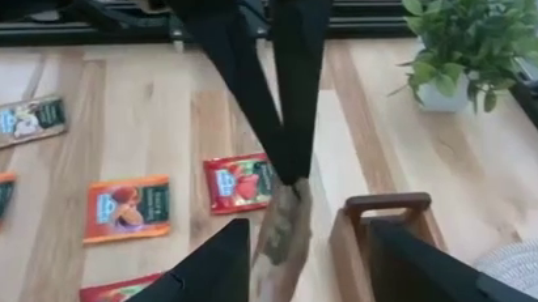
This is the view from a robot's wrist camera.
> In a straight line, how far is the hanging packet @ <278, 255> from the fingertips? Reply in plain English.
Distance from the claw tips to the hanging packet @ <278, 255> is estimated at 2.3 centimeters.
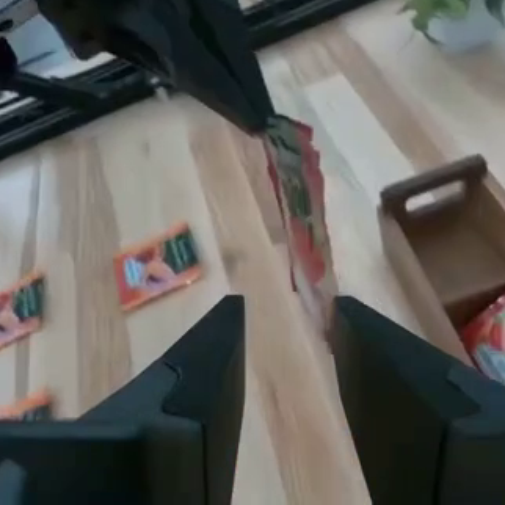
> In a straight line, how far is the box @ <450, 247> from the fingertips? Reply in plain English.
Distance from the claw tips to the box @ <450, 247> is estimated at 28.5 centimeters.
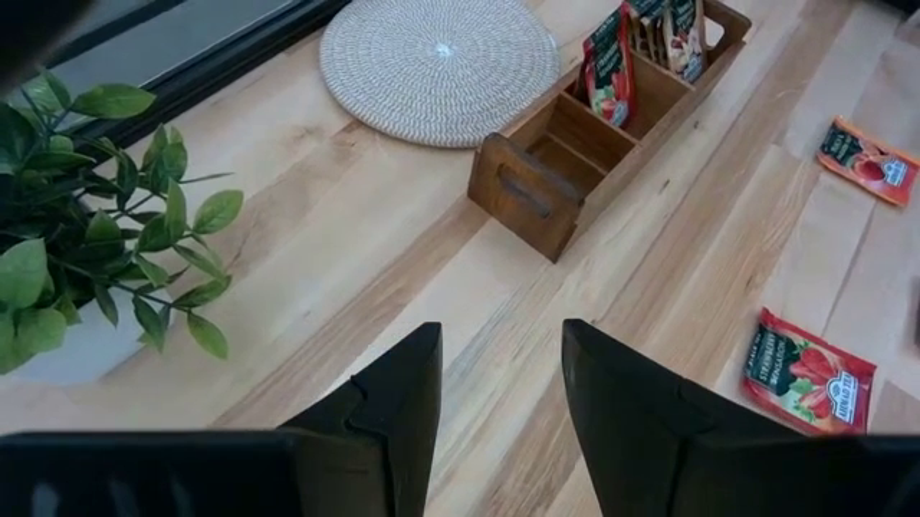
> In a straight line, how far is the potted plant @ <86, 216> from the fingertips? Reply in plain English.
Distance from the claw tips to the potted plant @ <86, 216> is estimated at 19.5 centimeters.
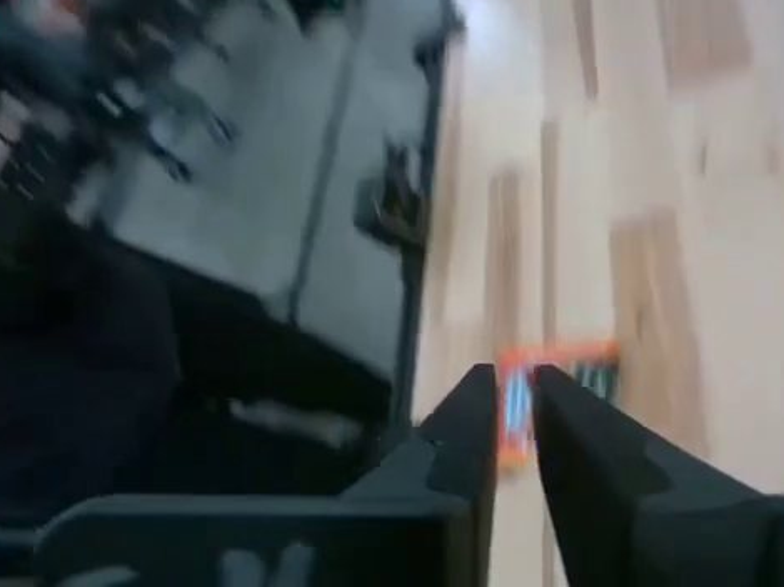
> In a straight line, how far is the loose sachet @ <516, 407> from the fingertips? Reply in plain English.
Distance from the claw tips to the loose sachet @ <516, 407> is estimated at 19.6 centimeters.
